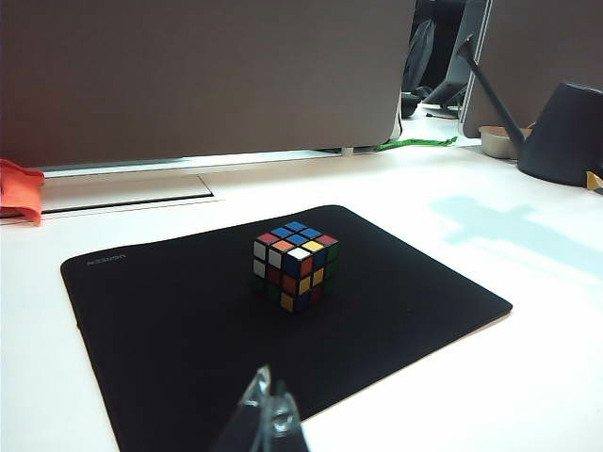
1. Trimming the image upward from its lower edge, which of the cube near [294, 254] or the black kettle is the first to be trimmed off?
the cube
2. Which way should the black kettle slide to get closer to the centre of the photo, left or right?
left
3. Between the black kettle and the cube near [294, 254], which has the larger pixel column number, counting from the image's left edge: the black kettle or the cube near [294, 254]?
the black kettle
